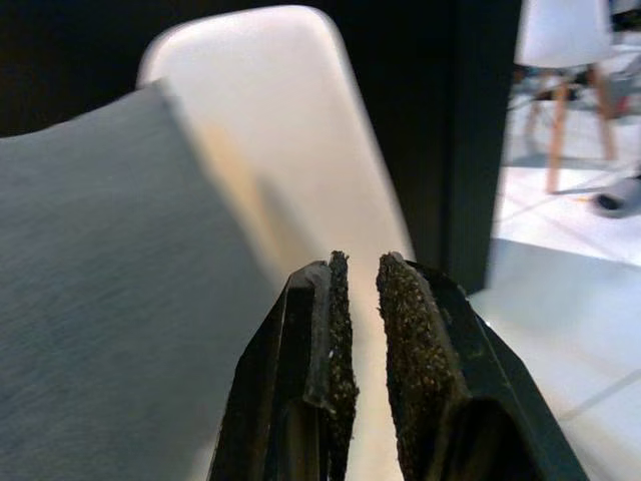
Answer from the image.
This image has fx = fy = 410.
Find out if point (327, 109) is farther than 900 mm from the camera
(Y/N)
N
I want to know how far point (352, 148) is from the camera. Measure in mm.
468 mm
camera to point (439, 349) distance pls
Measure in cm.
6.5 cm
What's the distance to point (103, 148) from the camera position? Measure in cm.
29.4 cm
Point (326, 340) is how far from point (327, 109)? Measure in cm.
43.2 cm
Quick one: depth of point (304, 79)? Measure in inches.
18.4 in
